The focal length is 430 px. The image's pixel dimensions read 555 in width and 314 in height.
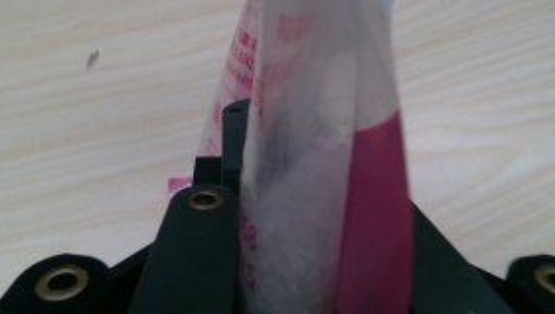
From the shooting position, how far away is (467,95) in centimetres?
24.1

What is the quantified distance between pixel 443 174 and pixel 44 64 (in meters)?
0.229

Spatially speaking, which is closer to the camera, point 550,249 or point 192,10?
point 550,249

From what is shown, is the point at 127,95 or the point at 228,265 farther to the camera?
the point at 127,95

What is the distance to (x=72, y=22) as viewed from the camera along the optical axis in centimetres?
26.9

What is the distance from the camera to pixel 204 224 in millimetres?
75

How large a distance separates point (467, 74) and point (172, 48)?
173mm

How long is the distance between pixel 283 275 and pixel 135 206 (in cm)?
14.0

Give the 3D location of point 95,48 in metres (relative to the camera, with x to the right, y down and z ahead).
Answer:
(-0.113, -0.067, 0.253)

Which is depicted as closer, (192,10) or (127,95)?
(127,95)

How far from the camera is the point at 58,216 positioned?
0.599ft

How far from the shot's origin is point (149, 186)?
0.638ft

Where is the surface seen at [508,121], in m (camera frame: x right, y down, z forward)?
(0.118, -0.019, 0.230)

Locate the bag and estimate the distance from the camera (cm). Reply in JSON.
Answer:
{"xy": [324, 97], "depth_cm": 5.8}

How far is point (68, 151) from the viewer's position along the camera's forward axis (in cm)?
20.4

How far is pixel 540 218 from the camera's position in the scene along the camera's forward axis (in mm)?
196

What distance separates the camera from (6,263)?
0.168 m

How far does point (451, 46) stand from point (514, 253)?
135mm
